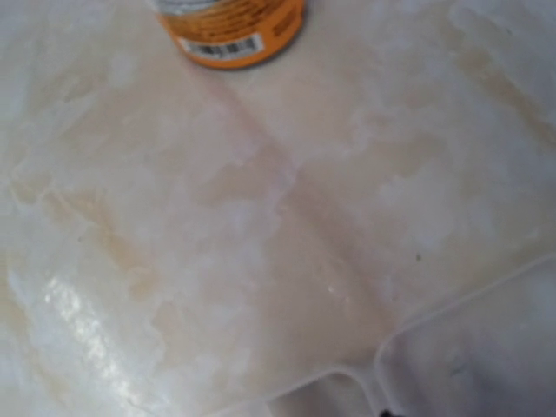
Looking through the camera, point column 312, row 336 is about 135 millimetres away.
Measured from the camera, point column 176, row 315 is 142 millimetres away.
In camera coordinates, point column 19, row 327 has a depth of 150 millimetres.
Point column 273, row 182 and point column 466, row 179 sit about 64 millimetres from each other.
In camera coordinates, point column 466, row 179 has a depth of 137 millimetres.
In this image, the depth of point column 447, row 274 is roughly 132 millimetres.
